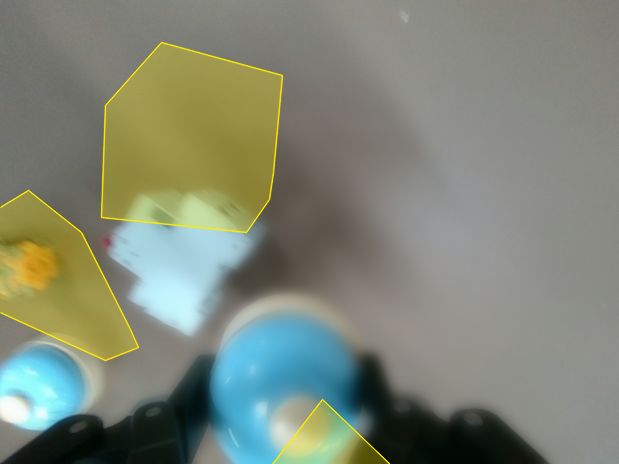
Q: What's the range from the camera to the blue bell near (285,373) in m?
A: 0.126m.
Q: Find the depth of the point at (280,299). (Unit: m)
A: 0.158m.
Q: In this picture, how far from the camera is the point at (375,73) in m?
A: 0.208m.
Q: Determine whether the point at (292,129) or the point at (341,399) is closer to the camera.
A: The point at (341,399).
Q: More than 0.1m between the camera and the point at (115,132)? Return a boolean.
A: True
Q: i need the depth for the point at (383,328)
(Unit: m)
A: 0.239m.
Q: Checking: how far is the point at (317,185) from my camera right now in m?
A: 0.225m.
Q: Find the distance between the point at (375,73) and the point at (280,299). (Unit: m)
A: 0.136m.
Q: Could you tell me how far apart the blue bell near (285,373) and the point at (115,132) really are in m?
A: 0.193m.
